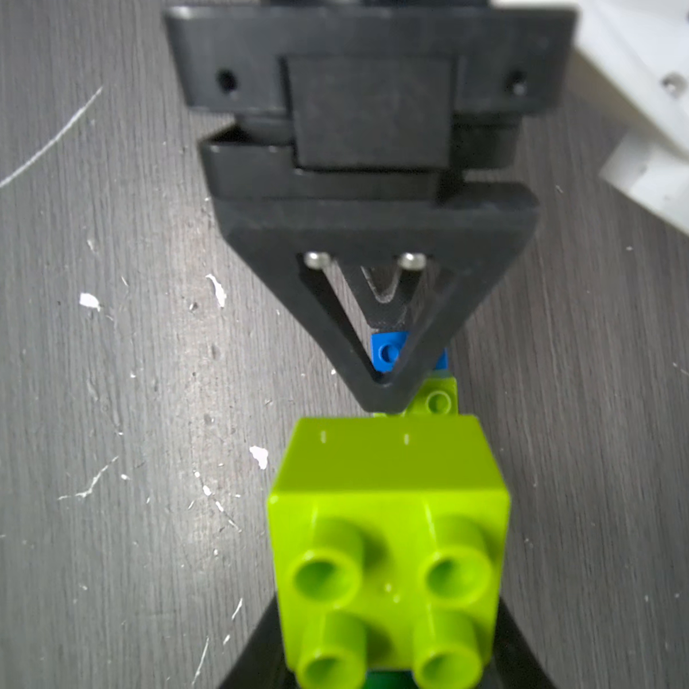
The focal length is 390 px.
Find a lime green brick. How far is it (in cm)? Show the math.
Position in the image: (388, 500)
Endpoints: (273, 551), (503, 551)
Apparent span = 503 - 273 = 230 px
Physical span ≈ 3.5 cm
Distance from the camera = focal length * physical span / apparent span = 390 * 3.5 / 230 = 5.9 cm
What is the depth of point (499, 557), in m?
0.060
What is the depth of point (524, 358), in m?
0.181
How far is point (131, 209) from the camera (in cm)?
18.6
